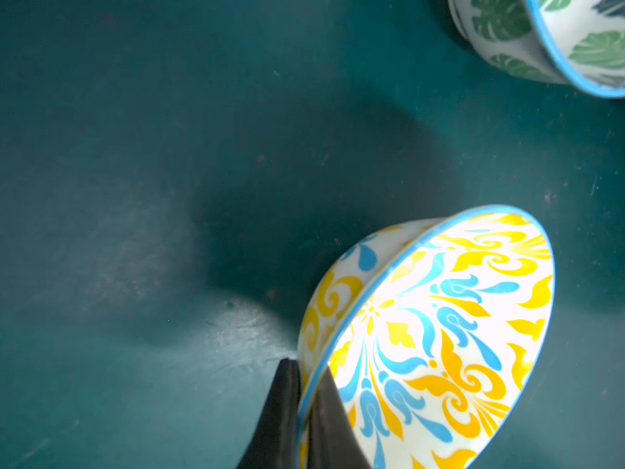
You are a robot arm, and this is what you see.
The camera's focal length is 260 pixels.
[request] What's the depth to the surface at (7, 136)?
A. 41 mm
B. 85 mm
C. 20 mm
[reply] B. 85 mm
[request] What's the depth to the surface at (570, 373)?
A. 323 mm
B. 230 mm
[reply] B. 230 mm
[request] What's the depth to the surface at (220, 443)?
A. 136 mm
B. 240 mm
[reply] A. 136 mm
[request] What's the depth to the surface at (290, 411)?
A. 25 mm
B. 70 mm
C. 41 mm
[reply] B. 70 mm
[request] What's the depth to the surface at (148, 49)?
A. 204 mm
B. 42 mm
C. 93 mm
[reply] C. 93 mm
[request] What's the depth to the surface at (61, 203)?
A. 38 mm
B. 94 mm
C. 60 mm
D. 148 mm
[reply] B. 94 mm
